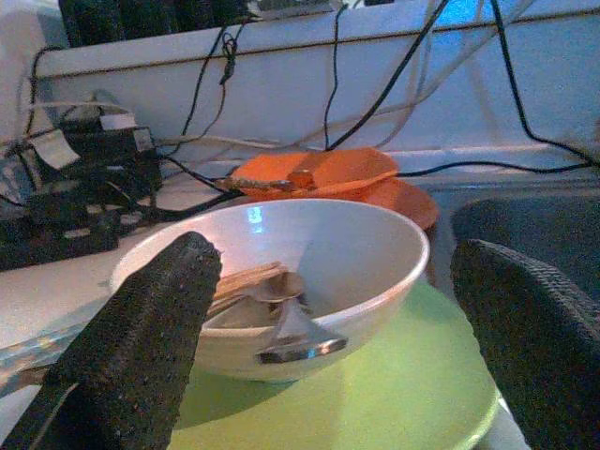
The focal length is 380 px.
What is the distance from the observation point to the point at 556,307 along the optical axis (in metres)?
0.065

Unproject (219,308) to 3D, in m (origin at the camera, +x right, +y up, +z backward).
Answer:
(-0.045, -0.047, -0.207)

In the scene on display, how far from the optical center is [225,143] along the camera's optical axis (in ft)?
1.996

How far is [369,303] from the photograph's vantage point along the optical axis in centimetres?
13.8

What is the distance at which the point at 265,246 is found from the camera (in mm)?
266

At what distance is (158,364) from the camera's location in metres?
0.068

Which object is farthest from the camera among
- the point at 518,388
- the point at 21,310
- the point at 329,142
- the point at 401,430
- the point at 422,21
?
the point at 329,142

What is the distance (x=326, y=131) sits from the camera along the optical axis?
560mm

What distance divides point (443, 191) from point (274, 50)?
0.309 metres

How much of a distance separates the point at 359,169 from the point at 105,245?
0.996 feet

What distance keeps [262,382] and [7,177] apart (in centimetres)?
62.3

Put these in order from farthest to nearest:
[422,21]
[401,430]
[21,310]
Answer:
[422,21], [21,310], [401,430]

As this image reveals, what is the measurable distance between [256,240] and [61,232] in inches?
10.28

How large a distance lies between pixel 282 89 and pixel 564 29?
0.364 meters

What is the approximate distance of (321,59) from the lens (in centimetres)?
52.8

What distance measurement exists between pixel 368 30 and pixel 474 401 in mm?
468

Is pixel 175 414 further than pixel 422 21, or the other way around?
pixel 422 21

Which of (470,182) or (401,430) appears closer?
(401,430)

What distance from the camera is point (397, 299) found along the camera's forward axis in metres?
0.149

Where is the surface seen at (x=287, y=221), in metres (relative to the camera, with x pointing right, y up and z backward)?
(-0.011, 0.001, -0.272)

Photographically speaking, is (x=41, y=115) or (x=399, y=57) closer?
(x=399, y=57)

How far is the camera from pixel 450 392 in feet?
0.568

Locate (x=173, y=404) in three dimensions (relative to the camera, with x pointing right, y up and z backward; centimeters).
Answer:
(-2.6, -3.6, -7.6)
